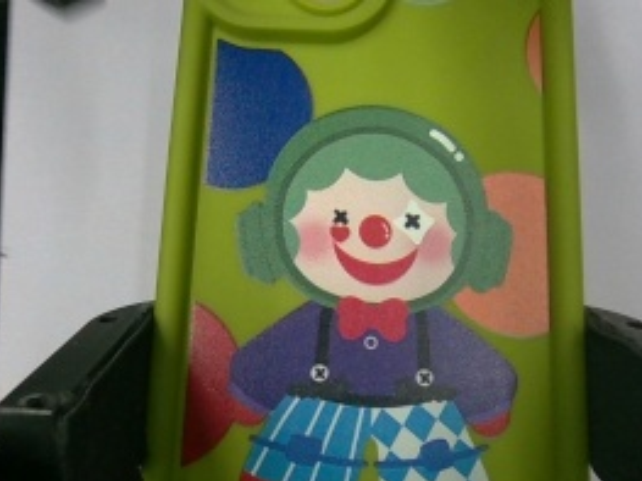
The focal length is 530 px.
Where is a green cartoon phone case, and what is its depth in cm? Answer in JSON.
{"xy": [369, 433], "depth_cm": 7.8}
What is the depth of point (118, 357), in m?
0.07
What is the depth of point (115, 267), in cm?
18.2
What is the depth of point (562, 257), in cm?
8.1
